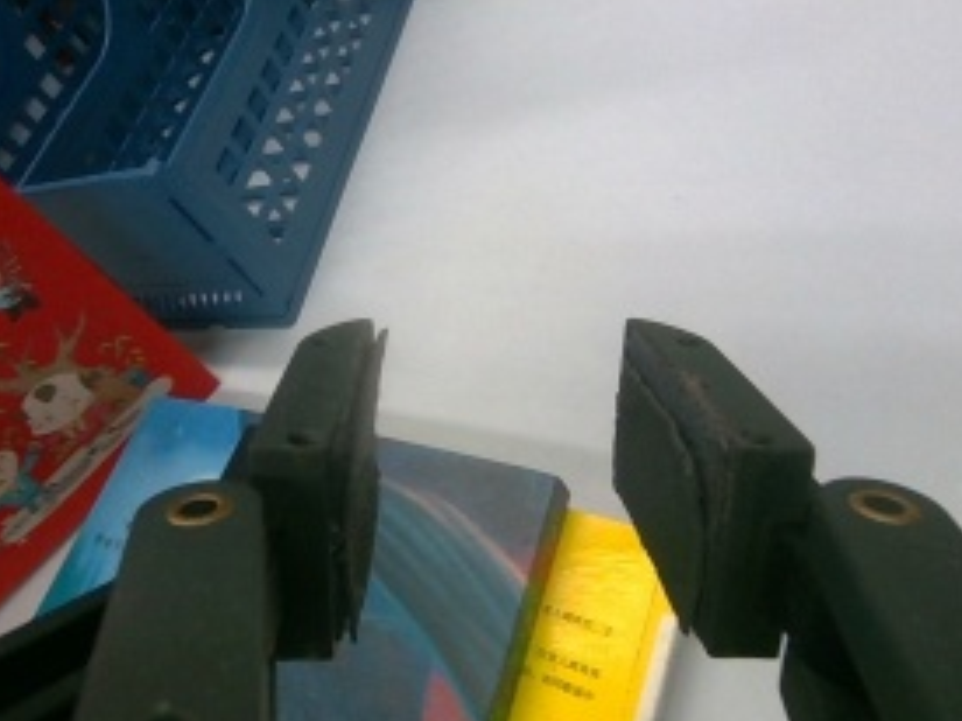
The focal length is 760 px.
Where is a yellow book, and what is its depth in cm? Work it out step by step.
Position in the image: (603, 638)
Endpoints: (537, 627), (665, 662)
Size in pixels = √((665 - 537)² + (662 - 627)²) = 133 px
True size ≈ 3.4 cm
Distance from the camera = focal length · true size / size in pixels = 760 · 3.4 / 133 = 19.4 cm
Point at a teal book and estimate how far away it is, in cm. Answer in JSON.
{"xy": [411, 687], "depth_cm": 19.3}
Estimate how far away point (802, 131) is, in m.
0.281
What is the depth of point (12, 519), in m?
0.281
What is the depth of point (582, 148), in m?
0.319
